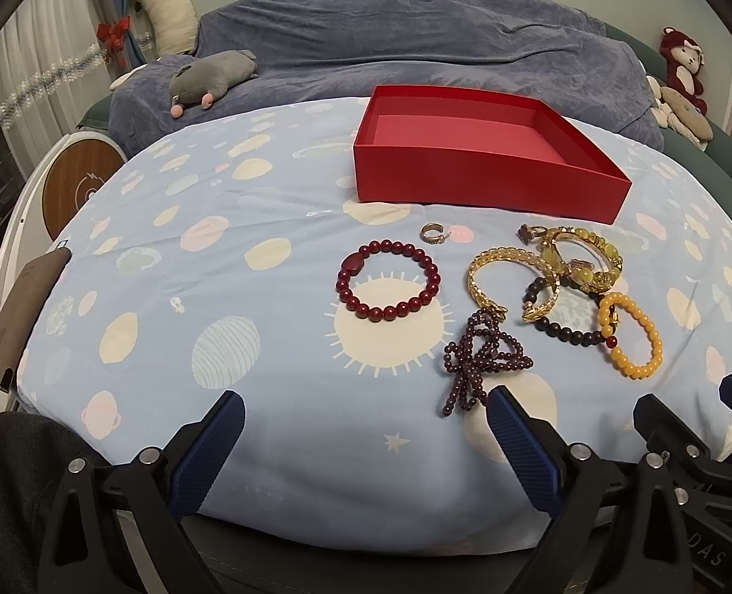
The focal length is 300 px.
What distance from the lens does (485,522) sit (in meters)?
0.097

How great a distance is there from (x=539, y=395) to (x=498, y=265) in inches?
3.56

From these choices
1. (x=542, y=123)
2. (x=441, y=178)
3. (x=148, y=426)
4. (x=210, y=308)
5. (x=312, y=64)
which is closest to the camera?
(x=148, y=426)

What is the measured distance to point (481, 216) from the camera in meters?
0.218

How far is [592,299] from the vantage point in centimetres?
16.4

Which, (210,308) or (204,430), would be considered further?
(210,308)

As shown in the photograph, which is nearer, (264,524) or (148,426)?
(264,524)

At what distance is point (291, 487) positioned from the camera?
0.114 metres

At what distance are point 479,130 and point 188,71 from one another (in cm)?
107.6

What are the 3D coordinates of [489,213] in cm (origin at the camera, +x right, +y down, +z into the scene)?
(9.8, -6.6, 22.1)

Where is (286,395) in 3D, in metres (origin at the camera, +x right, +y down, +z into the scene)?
(-0.040, 0.049, 0.143)

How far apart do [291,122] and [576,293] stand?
0.432m

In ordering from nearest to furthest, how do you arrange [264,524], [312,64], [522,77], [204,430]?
1. [204,430]
2. [264,524]
3. [522,77]
4. [312,64]

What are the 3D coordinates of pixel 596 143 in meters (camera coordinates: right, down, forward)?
(0.383, -0.257, 0.347)

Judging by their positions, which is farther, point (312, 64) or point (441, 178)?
point (312, 64)

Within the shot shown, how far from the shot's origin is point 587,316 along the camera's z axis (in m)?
0.157

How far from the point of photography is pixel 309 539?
10.1 cm

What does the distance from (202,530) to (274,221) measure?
22.2cm

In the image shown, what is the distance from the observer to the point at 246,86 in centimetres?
86.9

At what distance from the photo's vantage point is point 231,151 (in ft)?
1.160

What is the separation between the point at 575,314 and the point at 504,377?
71 millimetres

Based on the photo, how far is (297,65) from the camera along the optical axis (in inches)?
40.64

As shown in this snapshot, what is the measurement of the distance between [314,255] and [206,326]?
0.086 m
